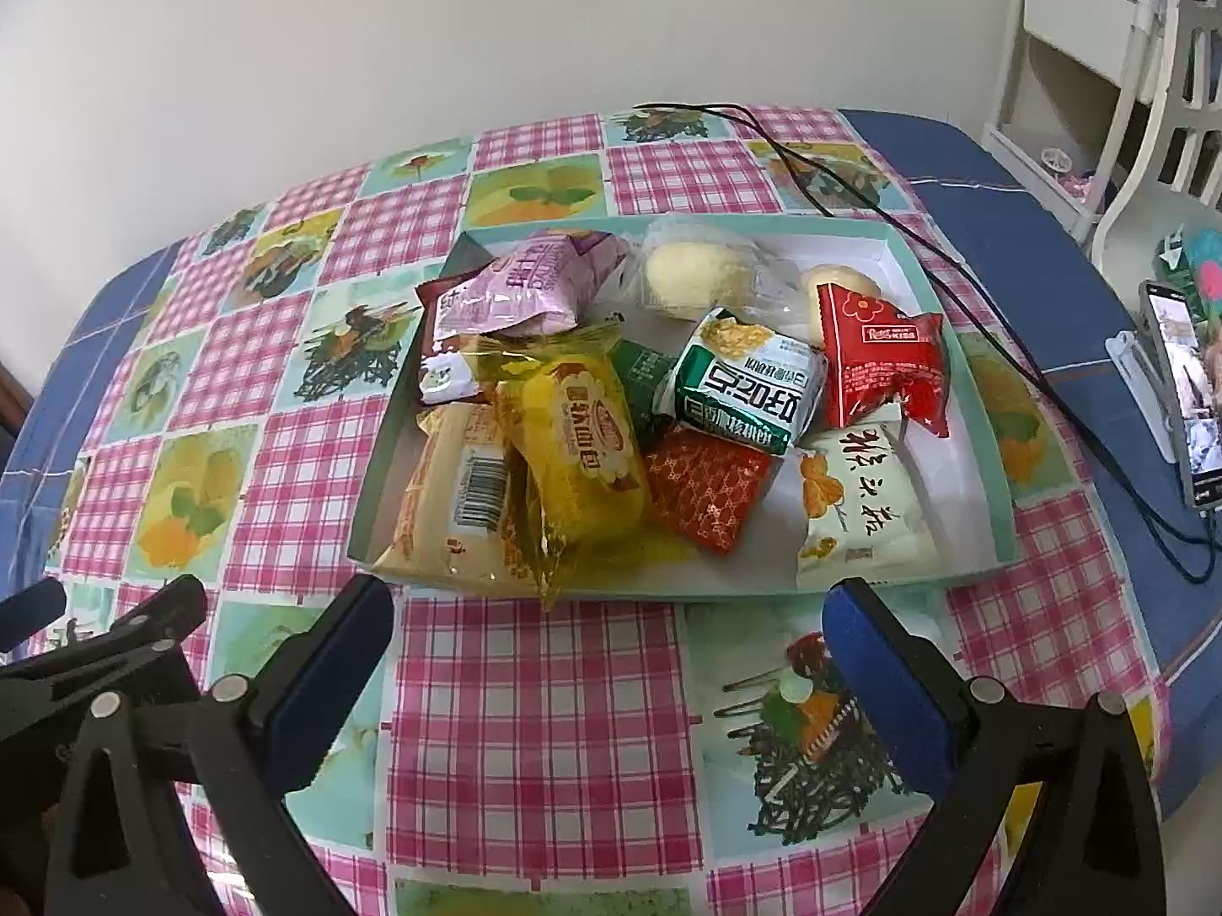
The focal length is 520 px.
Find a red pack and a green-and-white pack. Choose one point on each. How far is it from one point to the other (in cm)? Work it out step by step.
Red pack: at (881, 351), depth ~ 21.2 cm
Green-and-white pack: at (742, 382), depth ~ 21.5 cm
Offset across the image ~ 7.0 cm
Depth offset = 21.5 - 21.2 = 0.3 cm
Straight-line distance = sqrt(offset across the image**2 + depth offset**2) = sqrt(7.0**2 + 0.3**2) = 7.0 cm
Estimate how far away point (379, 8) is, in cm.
35.7
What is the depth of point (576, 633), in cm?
20.4
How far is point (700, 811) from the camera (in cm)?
15.1
